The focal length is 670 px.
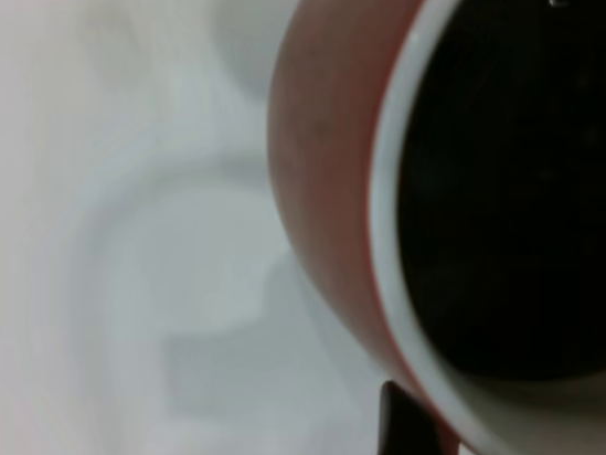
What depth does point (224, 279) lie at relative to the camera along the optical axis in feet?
0.609

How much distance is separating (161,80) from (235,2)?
0.087 feet

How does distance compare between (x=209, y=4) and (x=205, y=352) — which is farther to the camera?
(x=205, y=352)

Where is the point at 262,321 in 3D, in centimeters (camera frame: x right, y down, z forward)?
(-1.2, 2.7, 19.0)

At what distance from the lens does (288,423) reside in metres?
0.198

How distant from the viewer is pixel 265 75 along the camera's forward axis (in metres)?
0.173

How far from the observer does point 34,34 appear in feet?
0.544

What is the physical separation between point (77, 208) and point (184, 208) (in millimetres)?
28

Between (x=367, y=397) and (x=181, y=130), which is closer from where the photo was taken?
(x=181, y=130)

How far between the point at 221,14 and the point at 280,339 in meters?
0.089

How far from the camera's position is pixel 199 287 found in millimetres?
185

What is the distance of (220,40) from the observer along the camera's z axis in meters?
0.170

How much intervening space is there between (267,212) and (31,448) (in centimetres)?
9.7

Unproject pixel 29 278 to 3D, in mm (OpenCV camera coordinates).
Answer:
(-74, 14, 181)

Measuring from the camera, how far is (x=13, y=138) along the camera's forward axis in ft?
0.563

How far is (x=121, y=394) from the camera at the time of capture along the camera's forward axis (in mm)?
191
